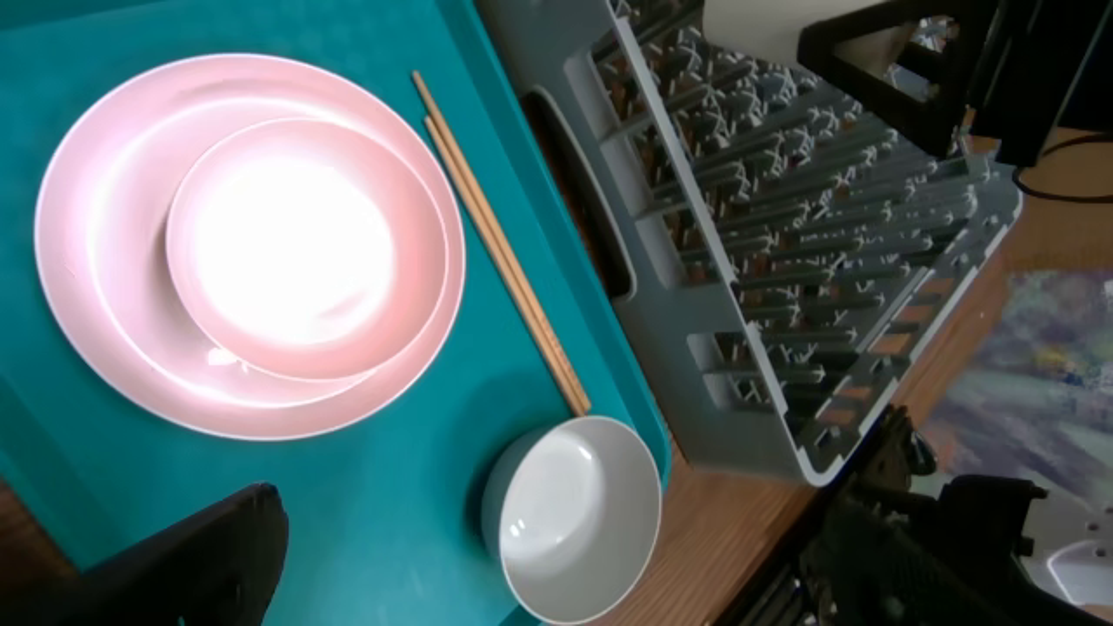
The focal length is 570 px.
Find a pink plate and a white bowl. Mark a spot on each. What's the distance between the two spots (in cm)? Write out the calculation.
Pink plate: at (133, 145), depth ~ 24.8 cm
White bowl: at (574, 484), depth ~ 38.2 cm
Difference across the image ~ 27.6 cm
Depth difference = 38.2 - 24.8 = 13.4 cm
Distance = sqrt(difference across the image**2 + depth difference**2) = sqrt(27.6**2 + 13.4**2) = 30.7 cm
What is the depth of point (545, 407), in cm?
37.3
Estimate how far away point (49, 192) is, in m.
0.227
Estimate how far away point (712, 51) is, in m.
0.457
